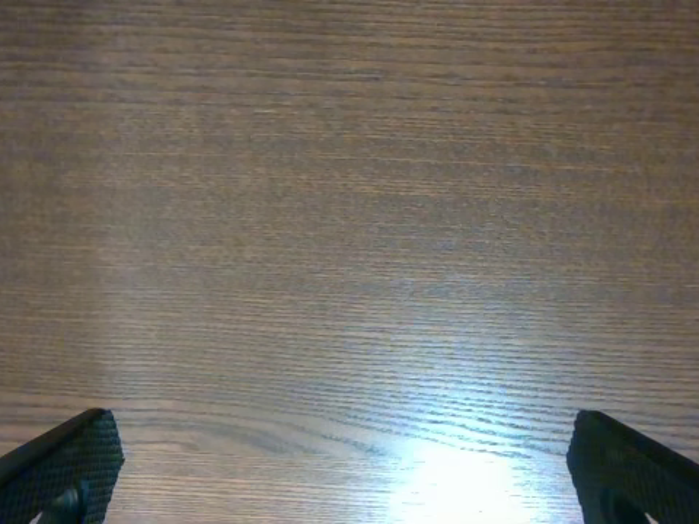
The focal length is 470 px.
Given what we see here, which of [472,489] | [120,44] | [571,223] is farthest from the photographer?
[472,489]

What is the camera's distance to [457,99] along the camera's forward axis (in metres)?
0.21

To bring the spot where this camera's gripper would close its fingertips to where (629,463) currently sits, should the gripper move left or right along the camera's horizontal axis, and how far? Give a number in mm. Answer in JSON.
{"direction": "right", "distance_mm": 47}

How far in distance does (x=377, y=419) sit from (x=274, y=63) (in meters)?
0.18

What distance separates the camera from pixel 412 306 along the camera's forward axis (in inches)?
9.10

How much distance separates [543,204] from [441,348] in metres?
0.08

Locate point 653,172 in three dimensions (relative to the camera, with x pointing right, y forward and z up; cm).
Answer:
(14.0, 21.9, 4.1)

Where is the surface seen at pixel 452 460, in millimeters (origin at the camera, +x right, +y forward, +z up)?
(54, 249, -104)

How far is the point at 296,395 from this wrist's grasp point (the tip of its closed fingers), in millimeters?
151

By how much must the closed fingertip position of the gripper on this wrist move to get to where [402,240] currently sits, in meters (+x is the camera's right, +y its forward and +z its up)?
(0.027, 0.129, 0.044)

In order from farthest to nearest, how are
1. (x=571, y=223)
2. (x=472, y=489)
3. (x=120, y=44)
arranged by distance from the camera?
1. (x=472, y=489)
2. (x=571, y=223)
3. (x=120, y=44)

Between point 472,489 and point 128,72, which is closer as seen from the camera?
point 128,72

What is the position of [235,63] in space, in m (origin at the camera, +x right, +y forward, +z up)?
(-0.050, 0.206, 0.088)

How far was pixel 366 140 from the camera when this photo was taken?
0.21 m

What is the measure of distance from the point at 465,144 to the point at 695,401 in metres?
0.18

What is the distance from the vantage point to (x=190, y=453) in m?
0.25

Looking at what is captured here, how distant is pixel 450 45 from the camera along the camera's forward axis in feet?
0.68

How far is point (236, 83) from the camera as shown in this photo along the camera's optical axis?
20.8 centimetres

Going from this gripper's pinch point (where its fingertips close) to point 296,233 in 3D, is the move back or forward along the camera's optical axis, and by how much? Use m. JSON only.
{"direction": "forward", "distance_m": 0.128}

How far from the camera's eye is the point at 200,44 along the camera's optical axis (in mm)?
204

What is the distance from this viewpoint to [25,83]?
0.21 metres

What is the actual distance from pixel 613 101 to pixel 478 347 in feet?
0.42

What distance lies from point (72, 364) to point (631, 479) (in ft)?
0.80

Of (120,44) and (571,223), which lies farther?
(571,223)

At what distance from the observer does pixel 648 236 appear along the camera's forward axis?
22.6cm

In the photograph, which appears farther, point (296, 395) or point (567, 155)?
point (296, 395)

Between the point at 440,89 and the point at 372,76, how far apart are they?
0.102 ft
